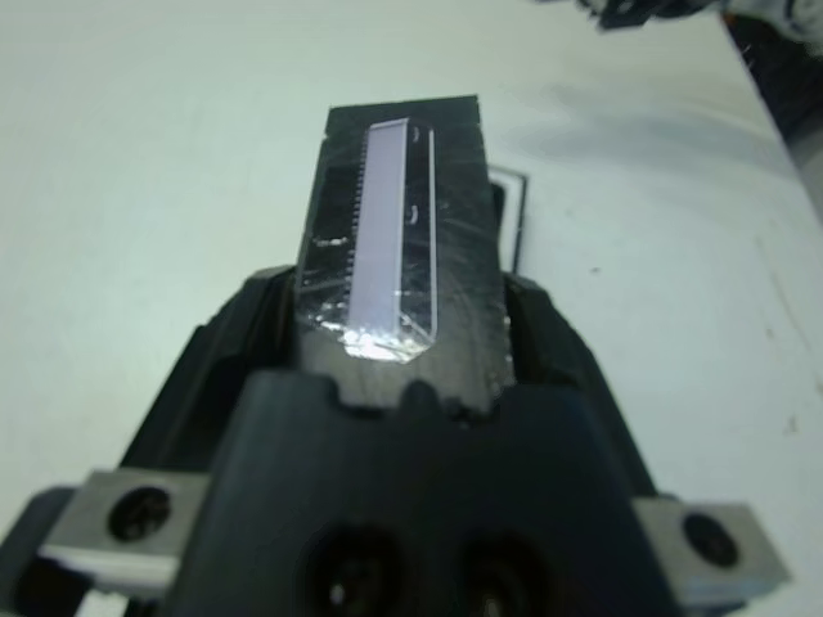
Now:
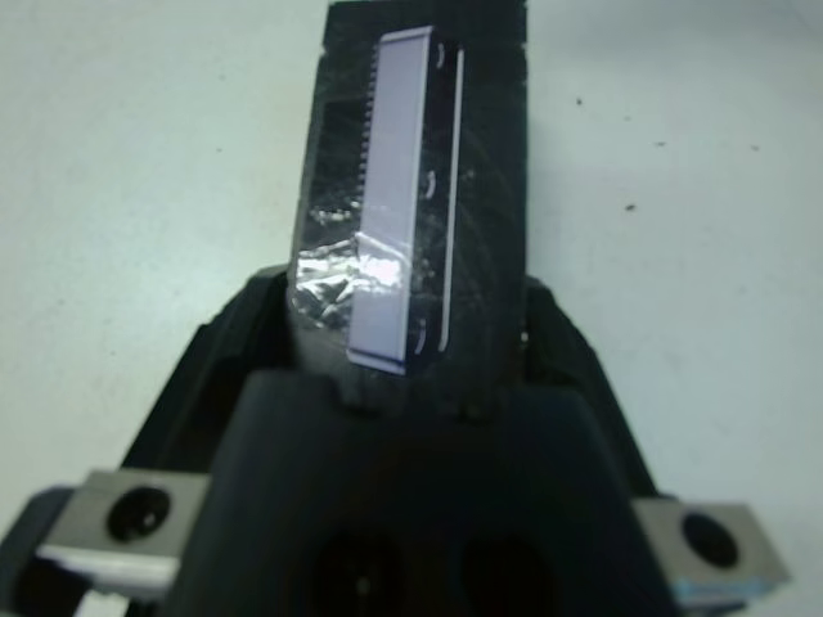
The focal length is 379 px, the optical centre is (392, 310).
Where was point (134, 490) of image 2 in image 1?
on the gripper
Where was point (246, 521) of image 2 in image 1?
on the gripper
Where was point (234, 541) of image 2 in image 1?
on the gripper
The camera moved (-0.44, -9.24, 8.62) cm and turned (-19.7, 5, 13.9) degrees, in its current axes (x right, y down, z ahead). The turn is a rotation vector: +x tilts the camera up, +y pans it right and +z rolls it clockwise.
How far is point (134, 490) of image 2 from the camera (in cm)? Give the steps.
In image 1: it moves with the camera, so can't triangulate
Depth by eye ≈ 5.1 cm
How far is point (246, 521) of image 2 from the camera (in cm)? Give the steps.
In image 1: it moves with the camera, so can't triangulate
Depth by eye ≈ 4.3 cm
